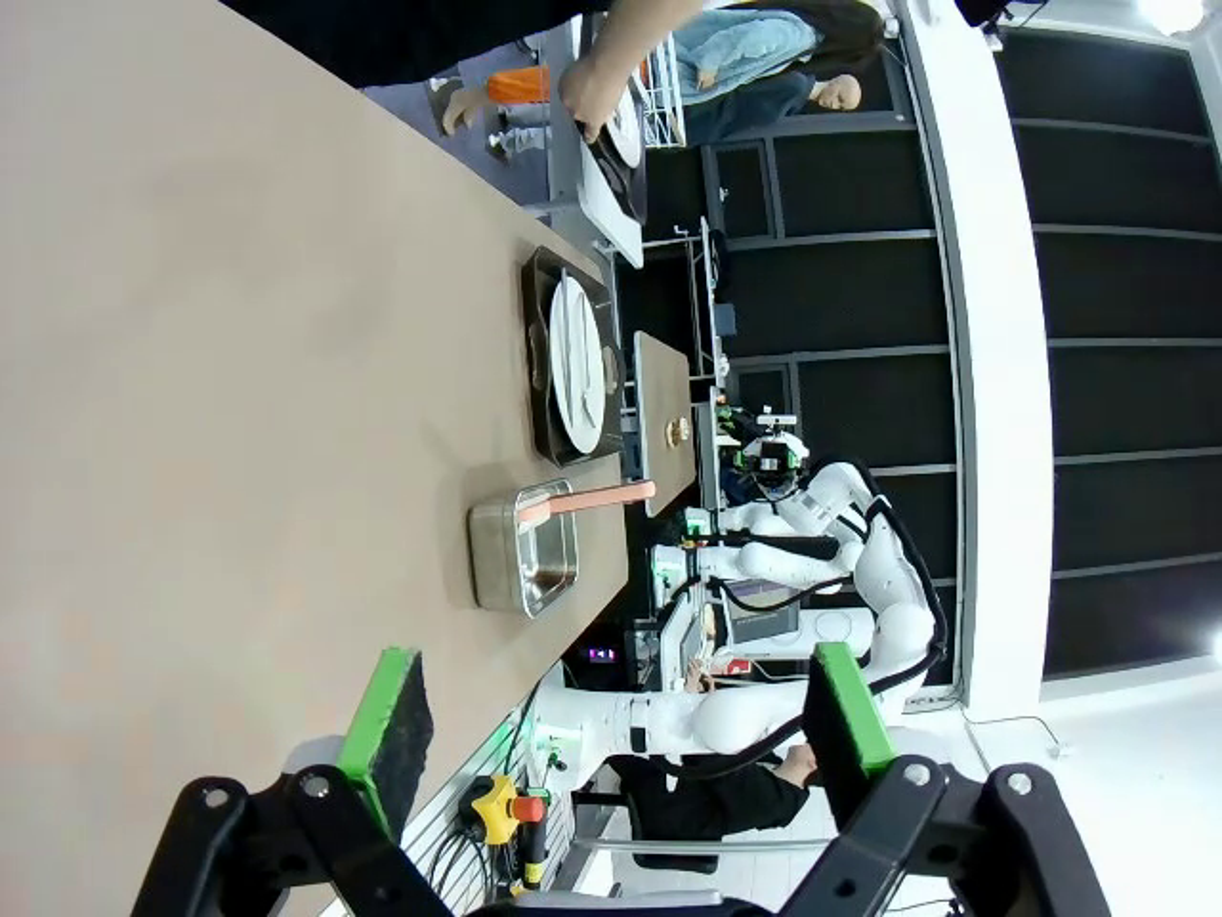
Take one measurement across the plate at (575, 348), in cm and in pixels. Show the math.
Physical size ~ 25.6 cm
Edge pixels: (567, 275), (586, 454)
Size in pixels = sqrt((586 - 567)**2 + (454 - 275)**2) = 180 px
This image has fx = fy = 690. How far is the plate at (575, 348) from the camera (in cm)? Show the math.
Depth = focal length * physical size / size in pixels = 690 * 25.6 / 180 = 98.1 cm
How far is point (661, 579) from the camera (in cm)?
226.4
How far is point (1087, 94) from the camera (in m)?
3.221
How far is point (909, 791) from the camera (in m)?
0.094
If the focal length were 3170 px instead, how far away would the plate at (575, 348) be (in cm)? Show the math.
Depth = focal length * physical size / size in pixels = 3170 * 25.6 / 180 = 450.8 cm
